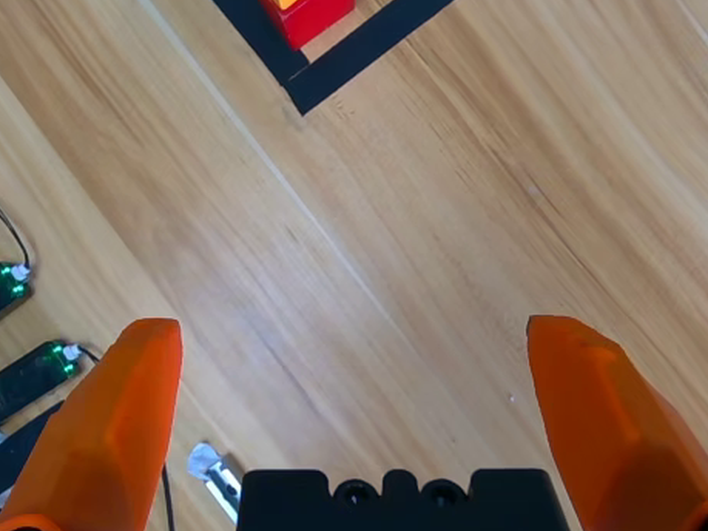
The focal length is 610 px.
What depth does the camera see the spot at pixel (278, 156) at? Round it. 33 cm.
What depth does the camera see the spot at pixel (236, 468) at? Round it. 32 cm.
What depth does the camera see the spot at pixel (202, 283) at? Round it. 33 cm.
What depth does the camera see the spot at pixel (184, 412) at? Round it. 32 cm.
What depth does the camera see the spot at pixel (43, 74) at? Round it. 33 cm.
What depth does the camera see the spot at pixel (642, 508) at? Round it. 10 cm.
